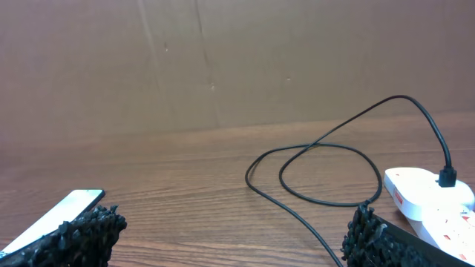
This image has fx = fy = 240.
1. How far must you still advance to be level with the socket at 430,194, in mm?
142 millimetres.
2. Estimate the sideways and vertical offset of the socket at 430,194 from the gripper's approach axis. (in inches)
Right by 8.5 inches, down by 4.0 inches.
